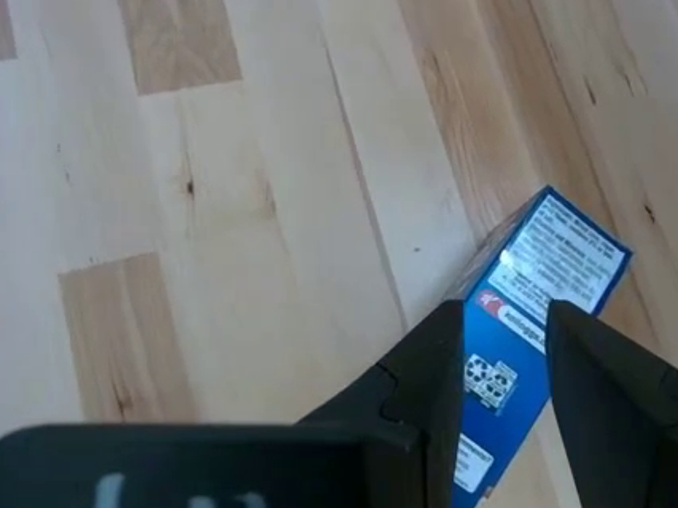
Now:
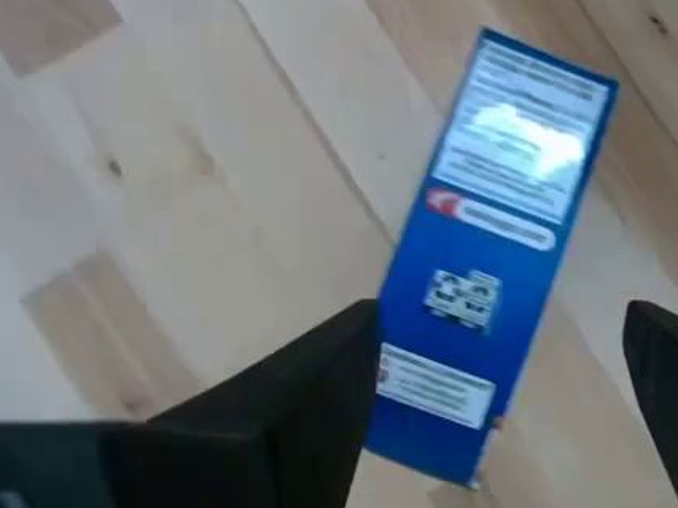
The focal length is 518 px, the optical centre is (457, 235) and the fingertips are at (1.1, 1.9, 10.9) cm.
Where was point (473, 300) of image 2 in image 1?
[492, 384]
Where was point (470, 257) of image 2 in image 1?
[499, 350]
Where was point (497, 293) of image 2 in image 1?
[512, 384]
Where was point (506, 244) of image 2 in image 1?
[528, 348]
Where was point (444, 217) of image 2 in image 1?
[489, 315]
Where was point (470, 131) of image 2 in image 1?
[521, 255]
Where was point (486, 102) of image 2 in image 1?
[537, 238]
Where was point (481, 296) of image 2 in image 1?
[499, 383]
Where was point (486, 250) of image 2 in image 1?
[512, 348]
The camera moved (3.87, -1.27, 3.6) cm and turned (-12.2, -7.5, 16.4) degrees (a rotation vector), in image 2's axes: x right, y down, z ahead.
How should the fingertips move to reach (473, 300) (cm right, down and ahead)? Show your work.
Same point in image 1: (492, 384)
Lens distortion: small
Without the rotation = (492, 384) rotated by (12.2, 7.5, -16.4) degrees = (583, 248)
Shift in x = 583 - 473 = 110 px
Pixels from centre = 583 - 457 = 126 px
Depth = (focal length * move right - pixels from centre * move ahead) / shift = (518 * 3.87 - 126 * 3.6) / 110 = (2004.66 - 453.6) / 110 = 1551.06 / 110 = 14.1 cm
Right of the camera = (x - centre x) * depth / focal length = (473 - 457) * 14.1 / 518 = 0.4 cm
Down from the camera = (y - centre y) * depth / focal length = (300 - 235) * 14.1 / 518 = 1.8 cm
Offset = (right, down, depth) - fingertips = (0.4, 1.8, 14.1) - (1.1, 1.9, 10.9) = (-0.7, -0.1, 3.2) cm
Between the fingers? no
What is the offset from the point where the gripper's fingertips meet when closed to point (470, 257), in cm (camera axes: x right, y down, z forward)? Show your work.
Same point in image 1: (499, 350)
Lens distortion: small
Without the rotation = (499, 350) rotated by (12.2, 7.5, -16.4) degrees = (581, 214)
Shift in x = 581 - 470 = 111 px
Pixels from centre = 581 - 457 = 124 px
Depth = (focal length * move right - pixels from centre * move ahead) / shift = (518 * 3.87 - 124 * 3.6) / 111 = (2004.66 - 446.4) / 111 = 1558.26 / 111 = 14.0 cm
Right of the camera = (x - centre x) * depth / focal length = (470 - 457) * 14.0 / 518 = 0.4 cm
Down from the camera = (y - centre y) * depth / focal length = (257 - 235) * 14.0 / 518 = 0.6 cm
Offset = (right, down, depth) - fingertips = (0.4, 0.6, 14.0) - (1.1, 1.9, 10.9) = (-0.7, -1.3, 3.1) cm
Between the fingers? no
